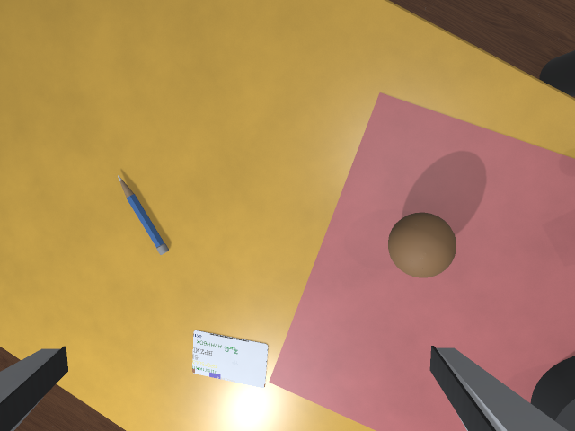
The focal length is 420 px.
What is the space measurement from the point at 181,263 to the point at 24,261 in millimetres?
203

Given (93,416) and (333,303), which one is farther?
(93,416)

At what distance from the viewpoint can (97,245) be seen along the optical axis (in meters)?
0.473

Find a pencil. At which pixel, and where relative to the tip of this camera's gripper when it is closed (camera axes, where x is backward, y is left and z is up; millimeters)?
[144, 218], offset (-350, 142, 28)

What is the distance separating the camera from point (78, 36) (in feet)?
1.399

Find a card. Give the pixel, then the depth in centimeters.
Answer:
(229, 358), 46.4 centimeters

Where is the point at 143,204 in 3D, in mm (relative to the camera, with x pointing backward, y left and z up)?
(-449, 154, 12)

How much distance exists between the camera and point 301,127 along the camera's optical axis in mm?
396

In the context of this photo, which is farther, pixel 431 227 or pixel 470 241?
pixel 470 241

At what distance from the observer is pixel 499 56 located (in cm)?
95.0

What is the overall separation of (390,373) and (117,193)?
1.125ft

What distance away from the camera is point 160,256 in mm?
458

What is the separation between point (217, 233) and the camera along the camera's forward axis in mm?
438

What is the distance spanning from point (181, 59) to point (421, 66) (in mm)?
224

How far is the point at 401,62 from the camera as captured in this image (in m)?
0.366

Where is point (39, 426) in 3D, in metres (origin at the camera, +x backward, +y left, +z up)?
(-1.496, 0.884, -0.753)

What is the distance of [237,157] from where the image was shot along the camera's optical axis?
16.38 inches

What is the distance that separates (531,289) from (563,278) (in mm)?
28

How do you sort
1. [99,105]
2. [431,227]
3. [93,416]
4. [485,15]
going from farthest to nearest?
[93,416], [485,15], [99,105], [431,227]

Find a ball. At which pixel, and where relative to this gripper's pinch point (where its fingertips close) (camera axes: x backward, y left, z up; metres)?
(421,245), offset (-0.246, -0.117, 0.007)
